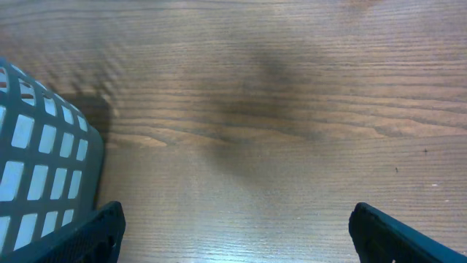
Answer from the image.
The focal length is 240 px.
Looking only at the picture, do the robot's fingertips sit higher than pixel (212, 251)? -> yes
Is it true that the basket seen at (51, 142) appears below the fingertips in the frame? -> no
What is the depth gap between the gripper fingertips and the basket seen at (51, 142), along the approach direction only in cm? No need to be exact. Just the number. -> 10
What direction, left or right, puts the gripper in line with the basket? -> left
